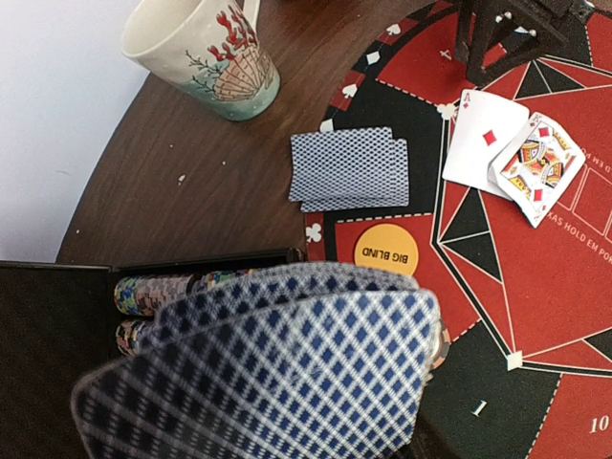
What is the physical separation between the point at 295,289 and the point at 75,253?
18.02 inches

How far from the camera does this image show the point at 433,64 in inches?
9.67

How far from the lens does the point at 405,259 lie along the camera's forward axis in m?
0.232

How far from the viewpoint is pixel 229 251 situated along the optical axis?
11.27 inches

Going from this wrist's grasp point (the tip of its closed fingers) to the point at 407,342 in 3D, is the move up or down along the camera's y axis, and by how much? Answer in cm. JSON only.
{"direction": "up", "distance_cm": 3.1}

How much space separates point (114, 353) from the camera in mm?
280

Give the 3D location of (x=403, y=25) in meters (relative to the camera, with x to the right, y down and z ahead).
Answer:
(0.086, -0.208, 0.259)

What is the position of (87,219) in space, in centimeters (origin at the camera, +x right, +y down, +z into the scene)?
(-31.6, -2.7, 36.9)

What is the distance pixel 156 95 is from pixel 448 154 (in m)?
0.355

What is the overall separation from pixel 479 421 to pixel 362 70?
0.315 m

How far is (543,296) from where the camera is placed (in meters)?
0.198

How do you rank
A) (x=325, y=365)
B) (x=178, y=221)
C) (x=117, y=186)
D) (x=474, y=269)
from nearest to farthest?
(x=325, y=365)
(x=474, y=269)
(x=178, y=221)
(x=117, y=186)

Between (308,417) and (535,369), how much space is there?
0.739 feet

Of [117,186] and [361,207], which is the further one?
[117,186]

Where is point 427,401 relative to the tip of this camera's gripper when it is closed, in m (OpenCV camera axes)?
(0.085, 0.072, 0.122)

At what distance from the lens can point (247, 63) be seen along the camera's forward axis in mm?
232

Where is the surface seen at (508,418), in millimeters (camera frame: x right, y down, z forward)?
(150, 140, 193)

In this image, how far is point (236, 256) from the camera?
0.816 ft

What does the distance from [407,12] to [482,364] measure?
1.081ft

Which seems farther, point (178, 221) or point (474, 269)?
point (178, 221)

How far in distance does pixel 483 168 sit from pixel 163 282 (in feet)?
0.921

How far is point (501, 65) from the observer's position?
0.175m

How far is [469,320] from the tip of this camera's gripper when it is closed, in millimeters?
166

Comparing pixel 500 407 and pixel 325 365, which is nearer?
pixel 325 365

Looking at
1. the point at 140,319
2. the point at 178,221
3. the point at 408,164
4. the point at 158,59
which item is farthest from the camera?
the point at 178,221

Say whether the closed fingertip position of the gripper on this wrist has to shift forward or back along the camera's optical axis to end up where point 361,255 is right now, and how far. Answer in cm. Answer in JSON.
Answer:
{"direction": "forward", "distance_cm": 14.9}

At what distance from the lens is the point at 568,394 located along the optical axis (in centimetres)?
17.9
